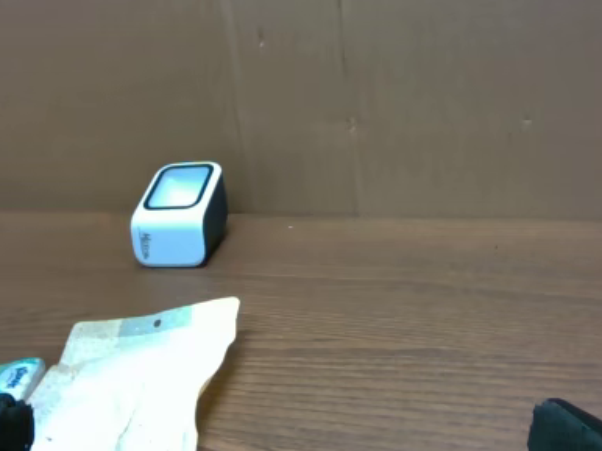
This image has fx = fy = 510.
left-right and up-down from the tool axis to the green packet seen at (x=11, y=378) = 21.4 cm to the left / 18.6 cm down.
